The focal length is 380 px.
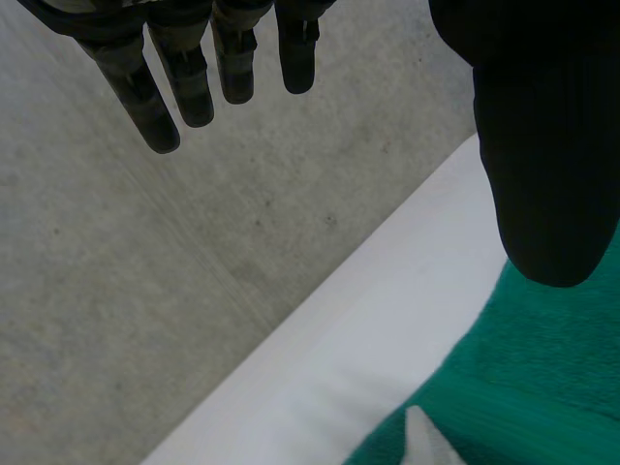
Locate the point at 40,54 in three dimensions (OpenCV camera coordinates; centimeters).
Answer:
(-38.4, -25.7, 53.5)

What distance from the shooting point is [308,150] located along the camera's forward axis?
0.70 metres

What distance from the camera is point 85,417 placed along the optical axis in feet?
1.64

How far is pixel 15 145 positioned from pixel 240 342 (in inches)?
16.47

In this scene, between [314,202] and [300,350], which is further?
[314,202]

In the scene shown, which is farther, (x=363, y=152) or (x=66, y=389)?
(x=363, y=152)

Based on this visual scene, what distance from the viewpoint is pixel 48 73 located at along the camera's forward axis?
536mm

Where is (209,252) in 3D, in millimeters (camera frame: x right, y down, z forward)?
(-159, 26, 599)

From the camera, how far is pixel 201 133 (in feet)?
2.03

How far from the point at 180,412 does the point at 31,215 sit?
1.121 ft

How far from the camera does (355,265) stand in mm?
649

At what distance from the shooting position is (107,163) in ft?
1.81

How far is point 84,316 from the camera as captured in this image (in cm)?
51.6

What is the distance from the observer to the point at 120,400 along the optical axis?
0.52 meters

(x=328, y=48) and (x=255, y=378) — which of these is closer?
(x=255, y=378)

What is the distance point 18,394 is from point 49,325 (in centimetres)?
8.8

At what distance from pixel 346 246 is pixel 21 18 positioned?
599 mm

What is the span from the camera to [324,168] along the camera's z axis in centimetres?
70.7

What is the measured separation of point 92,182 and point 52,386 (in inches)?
10.94

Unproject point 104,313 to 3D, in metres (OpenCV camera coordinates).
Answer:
(-0.288, 0.108, 0.526)

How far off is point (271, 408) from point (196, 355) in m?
0.18
